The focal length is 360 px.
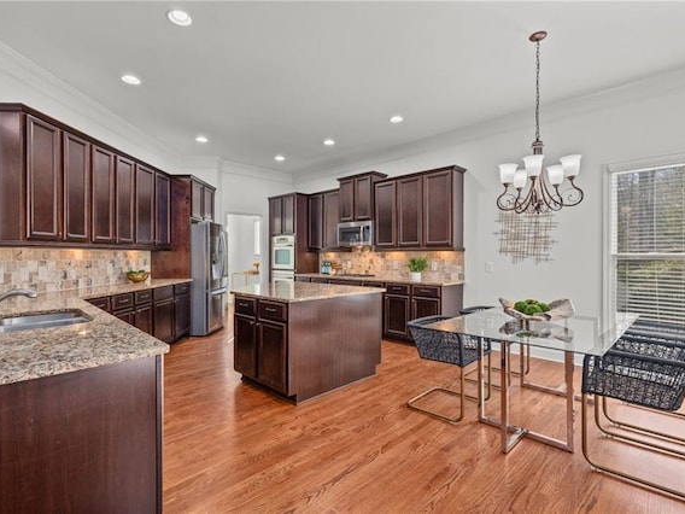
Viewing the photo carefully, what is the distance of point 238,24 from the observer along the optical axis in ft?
8.97

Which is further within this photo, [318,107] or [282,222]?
[282,222]

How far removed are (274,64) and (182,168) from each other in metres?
3.87

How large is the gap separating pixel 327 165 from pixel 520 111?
375 centimetres

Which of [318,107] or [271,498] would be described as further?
[318,107]

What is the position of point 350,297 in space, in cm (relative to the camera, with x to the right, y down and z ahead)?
(7, 38, 337)

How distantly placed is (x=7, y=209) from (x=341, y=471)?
3243mm

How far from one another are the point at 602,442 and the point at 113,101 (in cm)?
563

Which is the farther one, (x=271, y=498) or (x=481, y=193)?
(x=481, y=193)

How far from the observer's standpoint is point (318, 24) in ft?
8.99

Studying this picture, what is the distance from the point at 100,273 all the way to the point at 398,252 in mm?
4208

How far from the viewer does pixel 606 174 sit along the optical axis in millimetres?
3902

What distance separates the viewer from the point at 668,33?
2882 mm

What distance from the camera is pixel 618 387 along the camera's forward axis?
6.78ft

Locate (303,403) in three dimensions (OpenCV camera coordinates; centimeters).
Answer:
(-33, 124, 299)

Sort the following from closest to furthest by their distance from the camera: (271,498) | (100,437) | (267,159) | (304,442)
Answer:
(100,437) < (271,498) < (304,442) < (267,159)

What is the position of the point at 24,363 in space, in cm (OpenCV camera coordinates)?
(-107, 36, 119)

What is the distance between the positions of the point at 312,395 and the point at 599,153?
3981 millimetres

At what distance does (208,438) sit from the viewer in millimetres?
2433

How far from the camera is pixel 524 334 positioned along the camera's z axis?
2352mm

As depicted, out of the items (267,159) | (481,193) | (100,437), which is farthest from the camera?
(267,159)

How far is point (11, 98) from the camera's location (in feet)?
10.3

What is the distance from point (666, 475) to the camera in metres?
2.05
